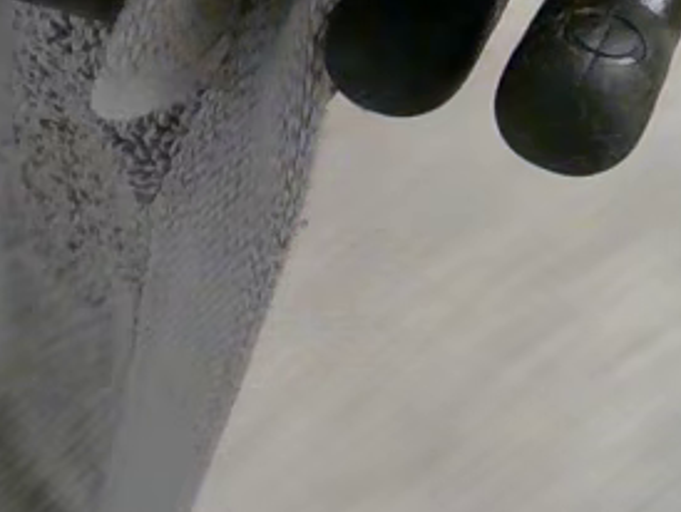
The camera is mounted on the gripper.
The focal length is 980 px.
1. How far does point (388,229) lie from the point of view of this shot?
A. 205 cm
B. 59 cm
C. 110 cm
D. 383 cm
B
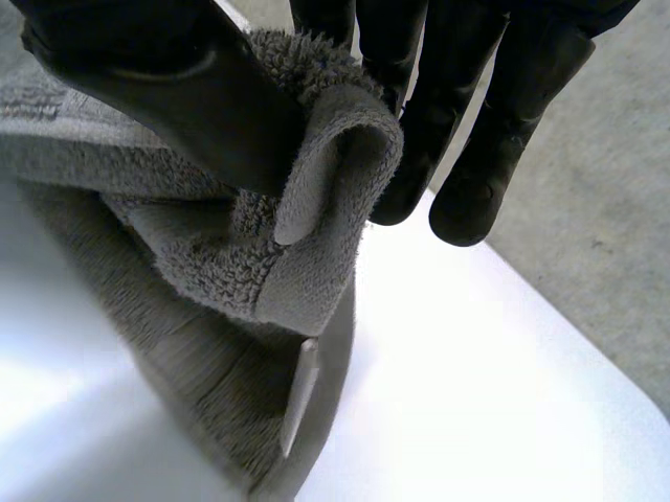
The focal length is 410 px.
2. How far does point (474,326) lie from the point of view of this shot?
A. 79 cm
B. 43 cm
B
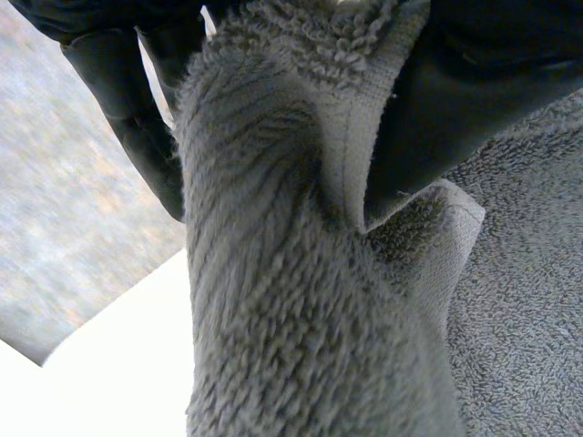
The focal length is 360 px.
3. How far does point (60,346) lie from the point of view of this shot?
A. 100 cm
B. 60 cm
B
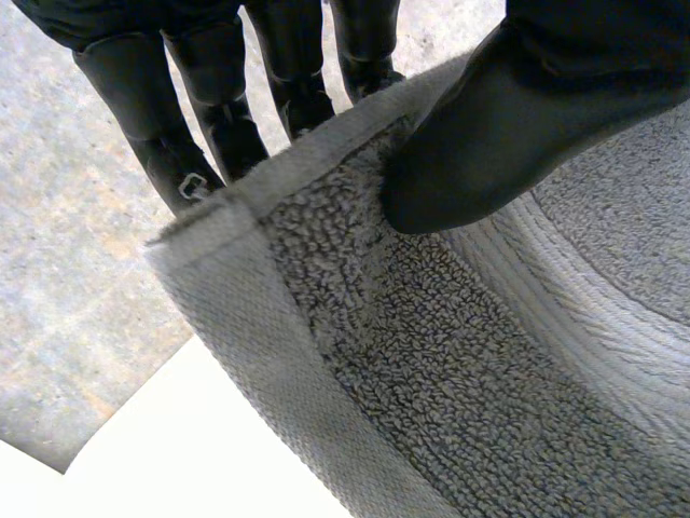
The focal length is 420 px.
4. How far does point (451,30) lie from the point of view of this shot?
A. 107 cm
B. 173 cm
C. 41 cm
D. 66 cm
D
